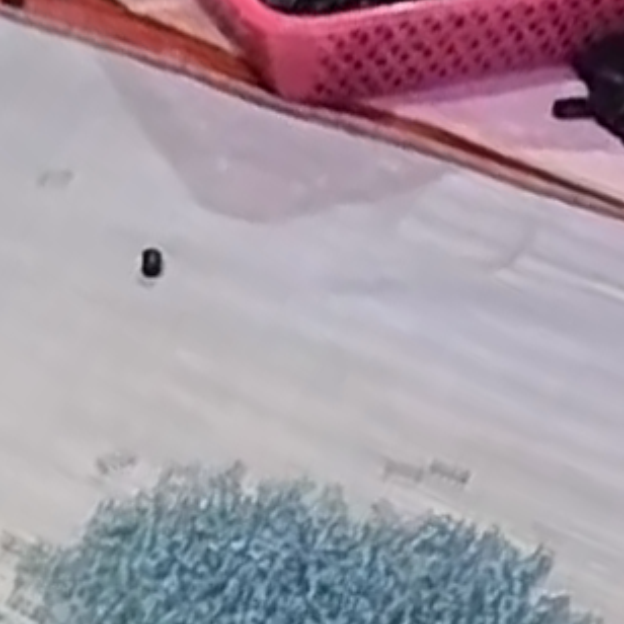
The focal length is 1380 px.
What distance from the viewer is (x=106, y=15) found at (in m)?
0.854

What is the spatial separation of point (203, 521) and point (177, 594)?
0.148 ft

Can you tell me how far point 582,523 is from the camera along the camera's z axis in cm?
56.7

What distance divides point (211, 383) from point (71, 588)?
5.17 inches

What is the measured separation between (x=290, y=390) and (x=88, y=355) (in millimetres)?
93

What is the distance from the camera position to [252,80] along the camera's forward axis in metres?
0.799

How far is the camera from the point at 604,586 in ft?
1.781

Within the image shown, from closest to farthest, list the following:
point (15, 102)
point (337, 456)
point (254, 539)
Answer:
point (254, 539)
point (337, 456)
point (15, 102)

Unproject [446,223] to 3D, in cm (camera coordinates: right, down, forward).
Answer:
(6.9, -4.5, 71.6)

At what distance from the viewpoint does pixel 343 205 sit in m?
0.723

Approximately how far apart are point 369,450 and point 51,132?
27.9 cm

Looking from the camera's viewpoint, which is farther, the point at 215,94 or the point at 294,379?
the point at 215,94

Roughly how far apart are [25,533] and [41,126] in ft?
0.942

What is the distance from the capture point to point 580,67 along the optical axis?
2.679 feet

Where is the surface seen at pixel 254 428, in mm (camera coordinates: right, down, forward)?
(-25, 50, 592)

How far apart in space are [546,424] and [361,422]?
0.081 m

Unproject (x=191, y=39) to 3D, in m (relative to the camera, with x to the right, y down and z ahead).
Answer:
(-0.073, -0.163, 0.830)

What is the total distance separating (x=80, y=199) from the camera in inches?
27.90

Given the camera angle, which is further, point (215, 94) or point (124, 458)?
point (215, 94)

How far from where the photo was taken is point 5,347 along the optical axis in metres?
0.617

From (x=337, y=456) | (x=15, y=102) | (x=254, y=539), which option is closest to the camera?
(x=254, y=539)

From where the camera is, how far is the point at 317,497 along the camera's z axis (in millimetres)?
559
